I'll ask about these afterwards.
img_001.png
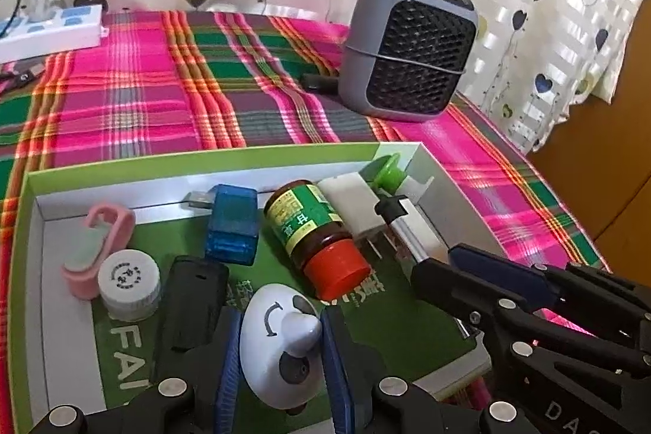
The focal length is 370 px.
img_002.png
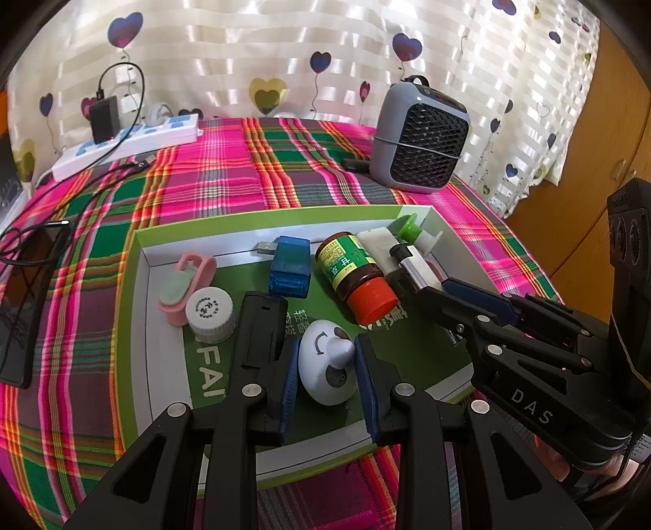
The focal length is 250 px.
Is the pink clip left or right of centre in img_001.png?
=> Left
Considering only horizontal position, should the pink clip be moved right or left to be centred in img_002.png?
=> Right
